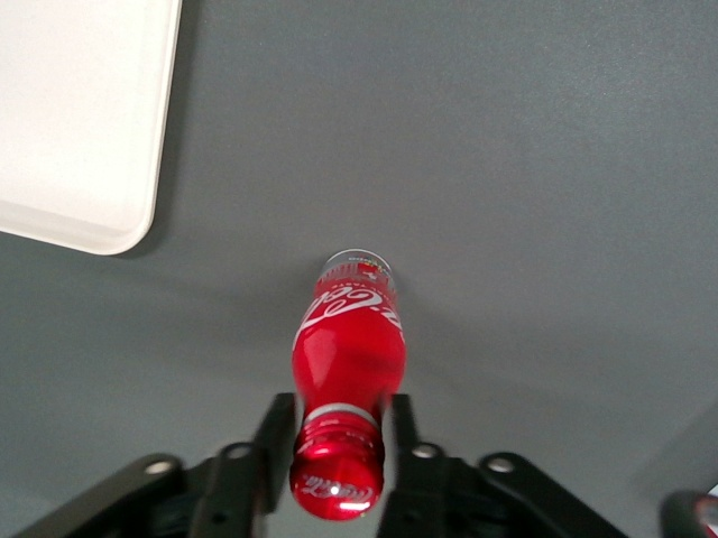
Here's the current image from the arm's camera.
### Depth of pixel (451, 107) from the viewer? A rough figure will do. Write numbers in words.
twenty-seven centimetres

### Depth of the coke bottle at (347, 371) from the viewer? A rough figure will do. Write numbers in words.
sixteen centimetres

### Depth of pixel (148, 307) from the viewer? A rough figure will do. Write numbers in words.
thirty centimetres

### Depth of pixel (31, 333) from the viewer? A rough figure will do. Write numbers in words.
thirty-one centimetres

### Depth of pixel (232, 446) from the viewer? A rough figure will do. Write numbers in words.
eleven centimetres

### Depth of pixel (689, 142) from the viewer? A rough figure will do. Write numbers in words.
twenty-eight centimetres

